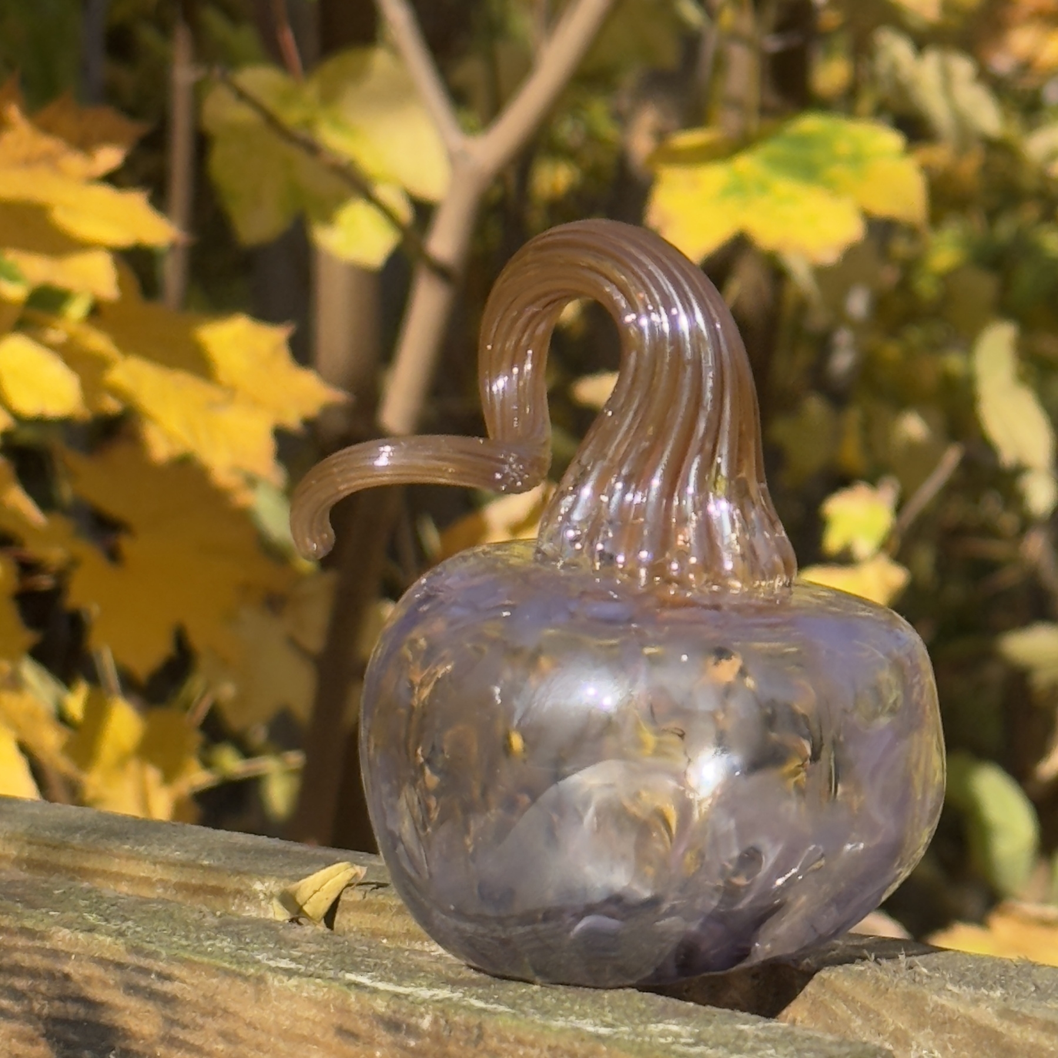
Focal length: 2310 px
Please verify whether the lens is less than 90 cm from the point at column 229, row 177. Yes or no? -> yes
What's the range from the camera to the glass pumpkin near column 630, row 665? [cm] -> 36.5
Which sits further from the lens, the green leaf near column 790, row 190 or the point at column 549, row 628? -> green leaf near column 790, row 190
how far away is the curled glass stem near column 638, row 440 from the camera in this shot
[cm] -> 39.1
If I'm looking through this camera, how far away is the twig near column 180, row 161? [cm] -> 84.1
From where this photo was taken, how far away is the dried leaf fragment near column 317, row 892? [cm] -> 41.2
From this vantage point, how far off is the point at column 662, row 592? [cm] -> 38.5
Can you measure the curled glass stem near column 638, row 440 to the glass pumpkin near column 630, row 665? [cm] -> 4.5
